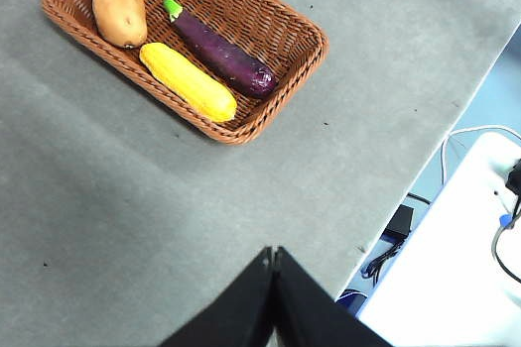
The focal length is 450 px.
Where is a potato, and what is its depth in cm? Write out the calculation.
Pixel: (117, 2)
Edge pixels: (93, 12), (144, 6)
Span in pixels = sqrt((144 - 93)^2 + (12 - 6)^2) = 51 px
Real span ≈ 5.7 cm
Distance from the camera = focal length * real span / span in pixels = 450 * 5.7 / 51 = 50.3 cm
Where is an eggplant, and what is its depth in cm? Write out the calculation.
Pixel: (227, 60)
Edge pixels: (204, 64), (223, 38)
Span in pixels = sqrt((223 - 204)^2 + (64 - 38)^2) = 32 px
Real span ≈ 3.8 cm
Distance from the camera = focal length * real span / span in pixels = 450 * 3.8 / 32 = 53.4 cm
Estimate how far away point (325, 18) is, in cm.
62.9
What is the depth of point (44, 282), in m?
0.445
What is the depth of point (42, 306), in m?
0.436
